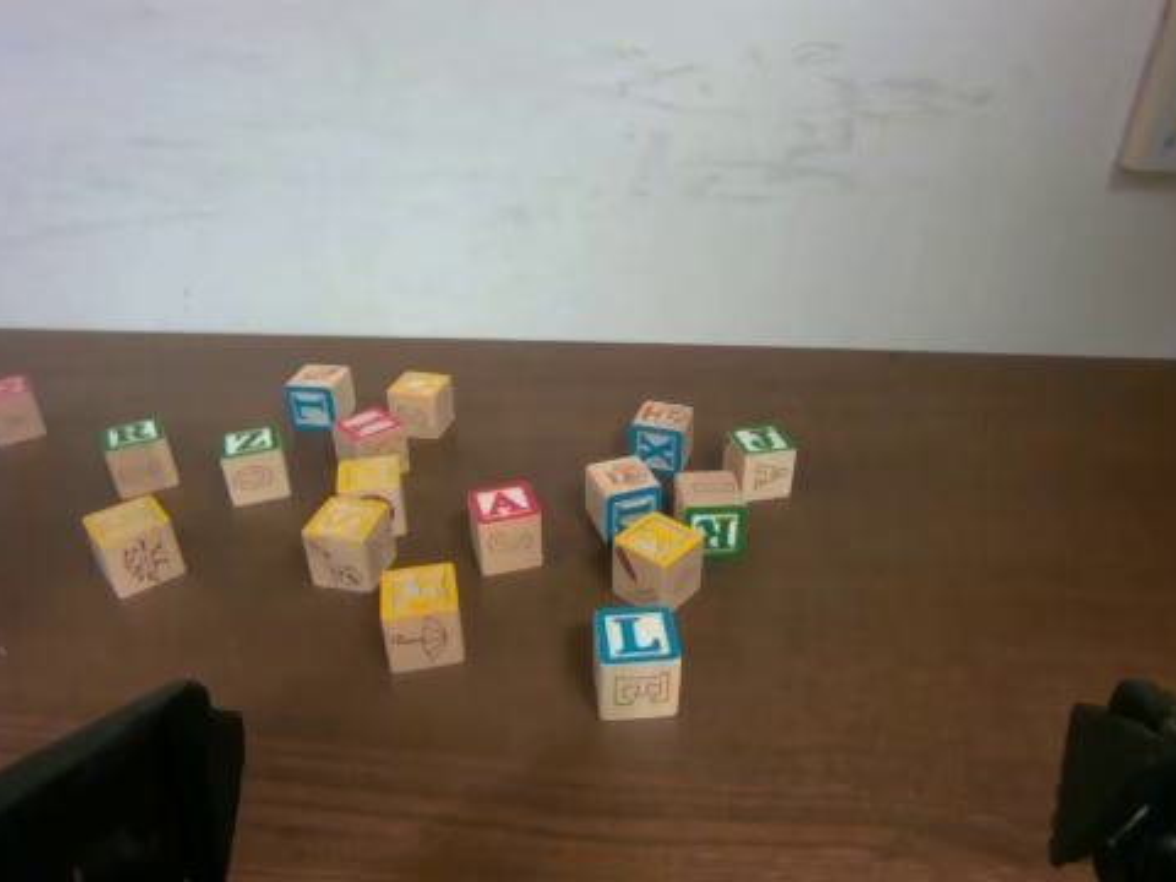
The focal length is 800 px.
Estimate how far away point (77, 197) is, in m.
0.587
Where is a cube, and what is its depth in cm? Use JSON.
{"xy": [633, 633], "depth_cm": 30.2}
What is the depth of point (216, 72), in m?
0.539
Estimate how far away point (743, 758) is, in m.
0.291
